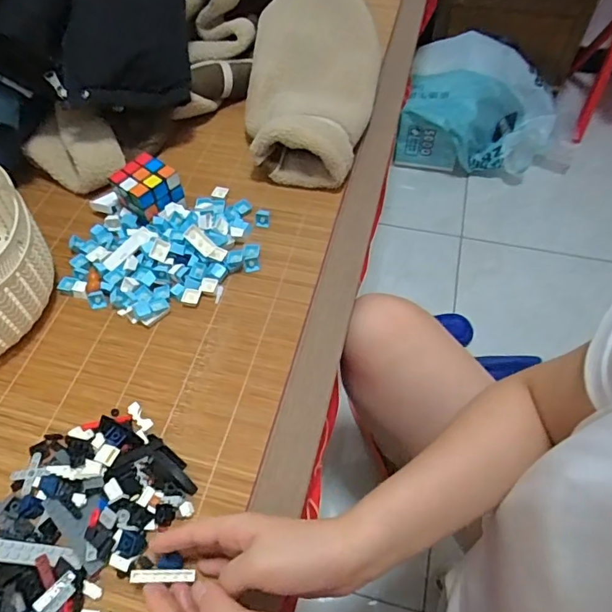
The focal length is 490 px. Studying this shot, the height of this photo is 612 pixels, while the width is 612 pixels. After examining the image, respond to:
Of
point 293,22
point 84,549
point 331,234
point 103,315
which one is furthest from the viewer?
point 293,22

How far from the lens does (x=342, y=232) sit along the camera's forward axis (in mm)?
607

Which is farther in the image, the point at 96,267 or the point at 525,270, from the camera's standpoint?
the point at 525,270

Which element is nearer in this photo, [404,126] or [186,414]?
[186,414]

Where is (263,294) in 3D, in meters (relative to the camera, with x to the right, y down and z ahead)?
(-0.048, -0.013, 0.551)

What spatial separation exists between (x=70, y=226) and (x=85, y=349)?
0.631 ft

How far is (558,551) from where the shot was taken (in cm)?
27.5

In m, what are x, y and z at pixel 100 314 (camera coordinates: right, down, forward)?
(-0.229, 0.010, 0.544)

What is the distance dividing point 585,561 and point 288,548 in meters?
0.174

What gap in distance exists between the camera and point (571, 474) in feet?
0.937

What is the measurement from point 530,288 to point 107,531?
39.48 inches

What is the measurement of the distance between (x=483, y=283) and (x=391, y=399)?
0.671m

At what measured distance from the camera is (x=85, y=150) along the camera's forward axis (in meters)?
0.626

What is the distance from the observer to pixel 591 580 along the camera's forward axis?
0.248 metres

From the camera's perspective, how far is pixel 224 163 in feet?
2.230

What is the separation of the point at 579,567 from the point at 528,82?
143.8 cm

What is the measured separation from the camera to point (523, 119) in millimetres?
1393

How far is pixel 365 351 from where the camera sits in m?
0.537

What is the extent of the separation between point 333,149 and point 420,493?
1.397ft

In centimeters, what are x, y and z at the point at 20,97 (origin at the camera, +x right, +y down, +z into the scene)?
(-35.8, -26.1, 60.8)

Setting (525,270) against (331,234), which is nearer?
(331,234)

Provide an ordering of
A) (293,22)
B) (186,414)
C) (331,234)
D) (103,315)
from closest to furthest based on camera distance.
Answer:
(186,414) → (103,315) → (331,234) → (293,22)

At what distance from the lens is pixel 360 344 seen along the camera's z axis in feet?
1.763
